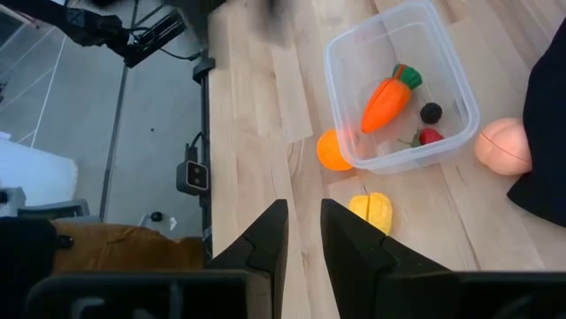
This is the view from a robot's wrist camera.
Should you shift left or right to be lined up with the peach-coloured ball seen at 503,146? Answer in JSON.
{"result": "right"}

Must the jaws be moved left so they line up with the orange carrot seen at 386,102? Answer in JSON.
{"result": false}

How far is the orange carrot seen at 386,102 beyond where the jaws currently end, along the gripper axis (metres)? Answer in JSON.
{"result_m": 0.242}

